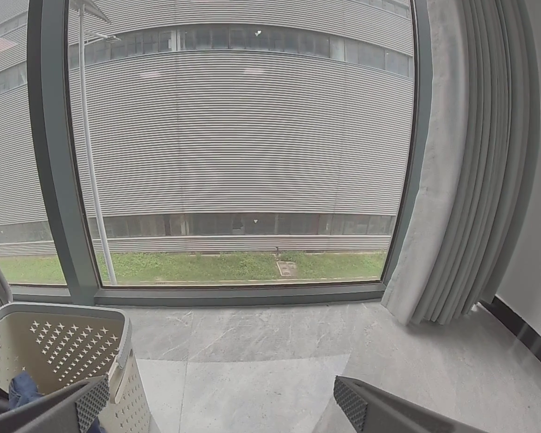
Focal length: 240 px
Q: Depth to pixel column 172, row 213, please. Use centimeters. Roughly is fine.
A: About 93 centimeters
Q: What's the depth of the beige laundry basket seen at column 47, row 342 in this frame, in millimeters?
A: About 384 millimeters
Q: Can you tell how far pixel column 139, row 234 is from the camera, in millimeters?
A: About 920 millimeters
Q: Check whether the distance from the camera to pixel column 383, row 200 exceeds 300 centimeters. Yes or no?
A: No
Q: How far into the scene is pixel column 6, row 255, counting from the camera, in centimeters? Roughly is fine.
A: About 76 centimeters
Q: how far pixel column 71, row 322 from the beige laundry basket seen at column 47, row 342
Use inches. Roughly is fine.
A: About 5 inches
